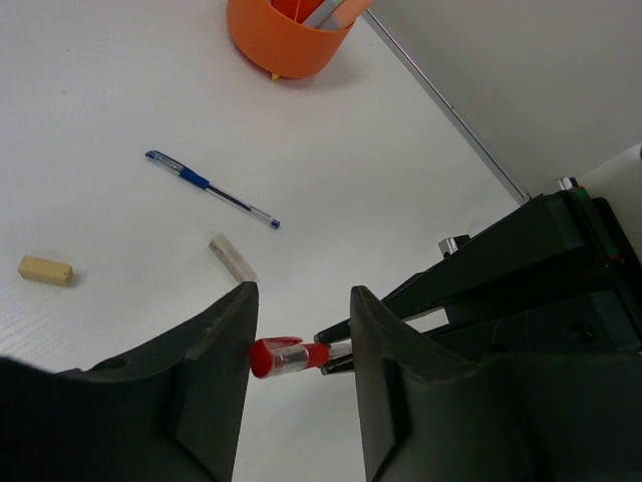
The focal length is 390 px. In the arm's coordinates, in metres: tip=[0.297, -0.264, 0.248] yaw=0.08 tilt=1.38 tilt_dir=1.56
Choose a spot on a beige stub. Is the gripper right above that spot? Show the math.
Beige stub: at (41, 270)
Where the gripper would land: (189, 377)
Error right in the picture ~ -0.124 m
Error up in the picture ~ 0.064 m
Picture right, in the arm's axes = (cos(yaw), sin(yaw)) = (cos(0.08), sin(0.08)) = (0.997, 0.080)
Picture up, in the arm's axes = (-sin(yaw), cos(yaw)) = (-0.080, 0.997)
Move = error right * picture right + error up * picture up = -0.124 * (0.997, 0.080) + 0.064 * (-0.080, 0.997) = (-0.129, 0.054) m
New position = tip + move = (0.297, -0.264) + (-0.129, 0.054) = (0.168, -0.210) m
Distance to move = sqrt((-0.129)**2 + 0.054**2) = 0.140 m
Lined up (within 0.02 m)? 0.140 >= 0.02, so no
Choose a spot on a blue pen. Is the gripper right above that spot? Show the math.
Blue pen: at (171, 165)
Where the gripper would land: (189, 377)
Error right in the picture ~ -0.051 m
Error up in the picture ~ 0.197 m
Picture right, in the arm's axes = (cos(yaw), sin(yaw)) = (cos(0.08), sin(0.08)) = (0.997, 0.080)
Picture up, in the arm's axes = (-sin(yaw), cos(yaw)) = (-0.080, 0.997)
Move = error right * picture right + error up * picture up = -0.051 * (0.997, 0.080) + 0.197 * (-0.080, 0.997) = (-0.067, 0.192) m
New position = tip + move = (0.297, -0.264) + (-0.067, 0.192) = (0.230, -0.072) m
Distance to move = sqrt((-0.067)**2 + 0.192**2) = 0.203 m
Lined up (within 0.02 m)? 0.203 >= 0.02, so no
